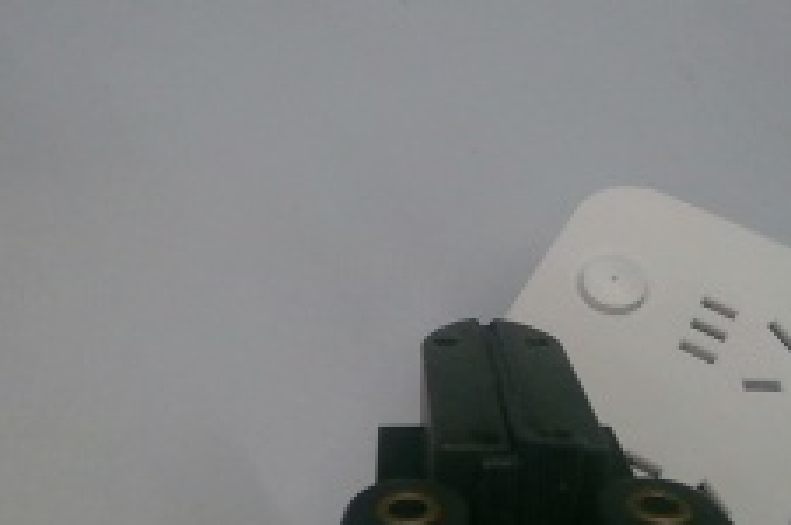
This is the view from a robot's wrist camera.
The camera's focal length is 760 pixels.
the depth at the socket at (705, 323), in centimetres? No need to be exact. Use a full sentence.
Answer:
From where the picture was taken, the socket at (705, 323) is about 16cm away.
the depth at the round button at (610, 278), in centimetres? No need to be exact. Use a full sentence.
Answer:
From where the picture was taken, the round button at (610, 278) is about 17cm away.
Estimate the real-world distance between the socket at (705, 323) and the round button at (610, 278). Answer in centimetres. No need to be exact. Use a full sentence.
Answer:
The straight-line distance between the socket at (705, 323) and the round button at (610, 278) is 2cm.
